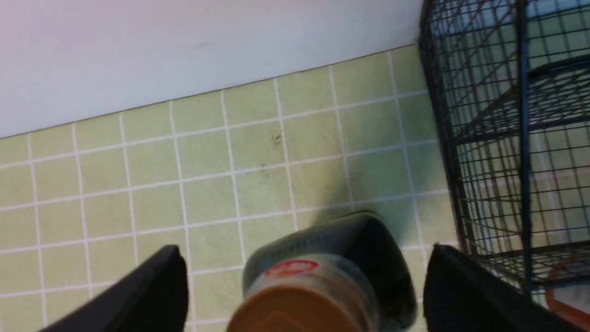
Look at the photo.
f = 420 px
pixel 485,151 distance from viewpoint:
31.2 centimetres
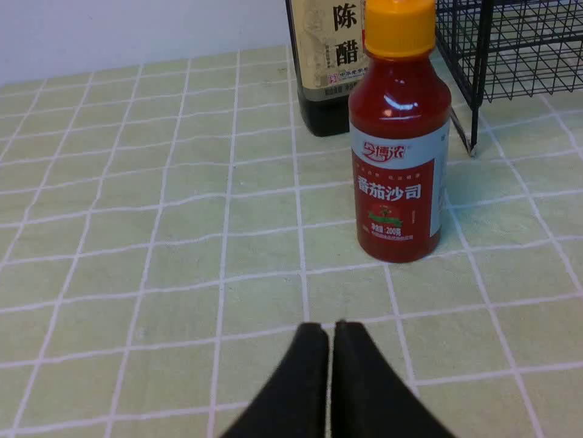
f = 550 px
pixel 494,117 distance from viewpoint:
41.1 centimetres
